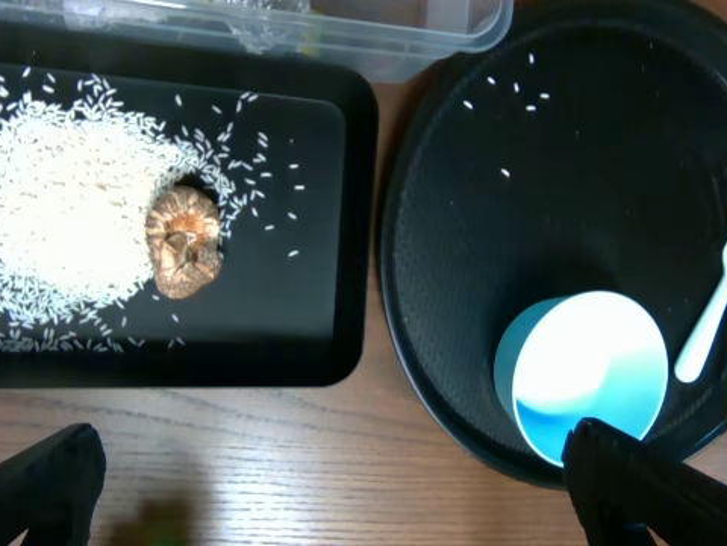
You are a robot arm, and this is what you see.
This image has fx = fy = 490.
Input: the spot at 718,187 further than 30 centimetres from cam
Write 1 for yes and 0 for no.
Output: 1
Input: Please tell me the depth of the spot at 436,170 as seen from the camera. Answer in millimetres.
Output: 337 millimetres.
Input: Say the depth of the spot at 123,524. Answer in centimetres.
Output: 30.6 centimetres.
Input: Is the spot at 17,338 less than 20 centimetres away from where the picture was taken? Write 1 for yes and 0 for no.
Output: 0
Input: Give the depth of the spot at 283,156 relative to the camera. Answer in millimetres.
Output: 310 millimetres.
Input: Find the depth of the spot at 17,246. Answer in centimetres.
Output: 27.2 centimetres.
